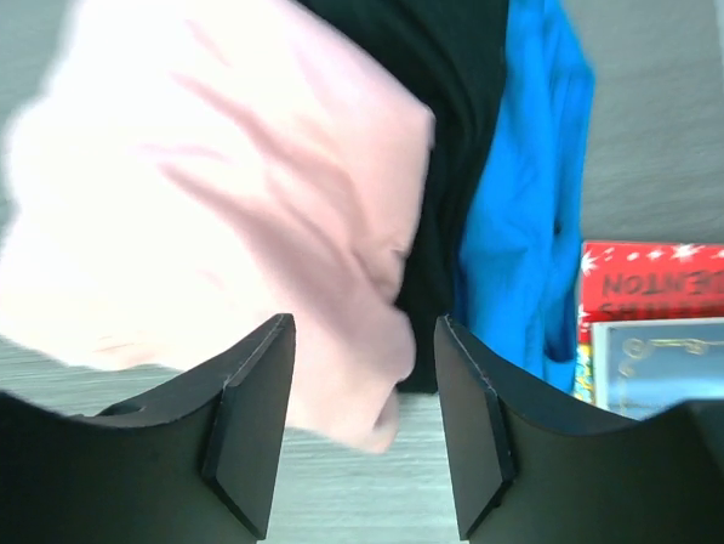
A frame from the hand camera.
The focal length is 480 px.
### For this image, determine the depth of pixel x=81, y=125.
25.1 centimetres.

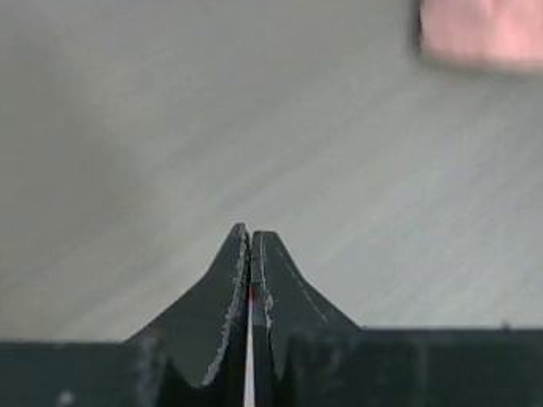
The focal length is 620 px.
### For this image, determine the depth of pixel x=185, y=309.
9.6 centimetres.

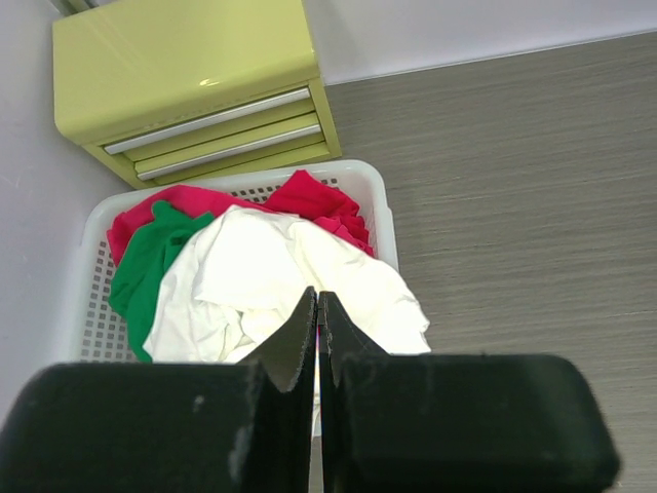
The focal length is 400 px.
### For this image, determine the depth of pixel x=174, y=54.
40.4 centimetres.

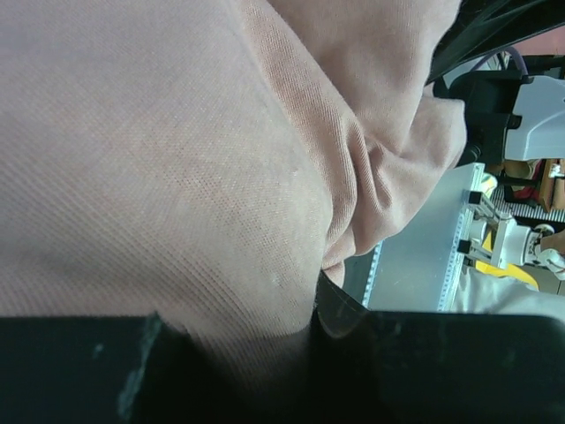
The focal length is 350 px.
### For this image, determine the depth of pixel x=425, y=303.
68.2 centimetres.

